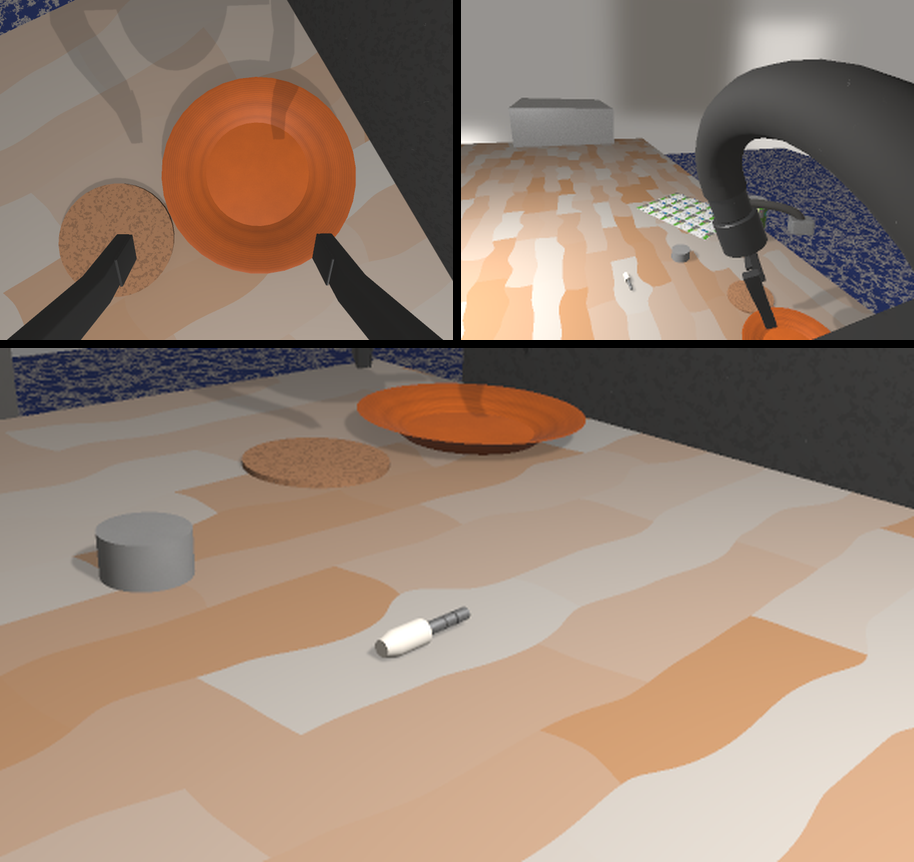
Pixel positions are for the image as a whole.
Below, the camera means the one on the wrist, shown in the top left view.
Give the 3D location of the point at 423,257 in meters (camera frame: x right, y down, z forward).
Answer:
(0.190, 0.084, 0.212)

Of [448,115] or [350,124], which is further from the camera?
[448,115]

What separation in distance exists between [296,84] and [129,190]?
185 millimetres

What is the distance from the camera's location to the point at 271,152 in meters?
0.20

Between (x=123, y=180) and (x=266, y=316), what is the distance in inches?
7.06

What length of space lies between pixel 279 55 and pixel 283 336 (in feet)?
0.86

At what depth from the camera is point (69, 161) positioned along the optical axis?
0.644 feet

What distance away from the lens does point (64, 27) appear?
20.3cm

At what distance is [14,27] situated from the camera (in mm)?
1114

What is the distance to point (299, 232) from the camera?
19.5 centimetres

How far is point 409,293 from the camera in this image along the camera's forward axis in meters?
0.21

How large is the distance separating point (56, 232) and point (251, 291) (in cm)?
18.1

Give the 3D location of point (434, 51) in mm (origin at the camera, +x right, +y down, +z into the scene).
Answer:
(231, -132, 244)

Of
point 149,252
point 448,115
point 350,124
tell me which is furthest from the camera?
point 448,115

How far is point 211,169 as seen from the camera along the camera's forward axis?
200mm

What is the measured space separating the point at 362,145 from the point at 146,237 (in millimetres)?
221

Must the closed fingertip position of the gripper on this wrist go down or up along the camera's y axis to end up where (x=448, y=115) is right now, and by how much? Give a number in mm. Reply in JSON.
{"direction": "up", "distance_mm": 111}

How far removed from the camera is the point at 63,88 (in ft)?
0.66

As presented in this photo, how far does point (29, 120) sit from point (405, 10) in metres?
0.41

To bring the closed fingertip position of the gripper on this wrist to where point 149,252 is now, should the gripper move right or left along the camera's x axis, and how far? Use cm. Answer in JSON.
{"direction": "left", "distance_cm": 6.6}

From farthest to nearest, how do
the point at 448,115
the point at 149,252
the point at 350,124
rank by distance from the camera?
1. the point at 448,115
2. the point at 350,124
3. the point at 149,252

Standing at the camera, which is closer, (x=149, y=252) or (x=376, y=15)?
(x=149, y=252)

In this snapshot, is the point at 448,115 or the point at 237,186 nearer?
the point at 237,186

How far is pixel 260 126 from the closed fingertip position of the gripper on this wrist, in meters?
0.12

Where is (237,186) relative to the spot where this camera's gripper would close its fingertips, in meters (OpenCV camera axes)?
(0.011, -0.031, 0.069)

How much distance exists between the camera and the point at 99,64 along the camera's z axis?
0.20 m

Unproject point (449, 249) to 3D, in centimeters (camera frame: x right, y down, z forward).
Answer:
(37.2, 13.3, 36.7)
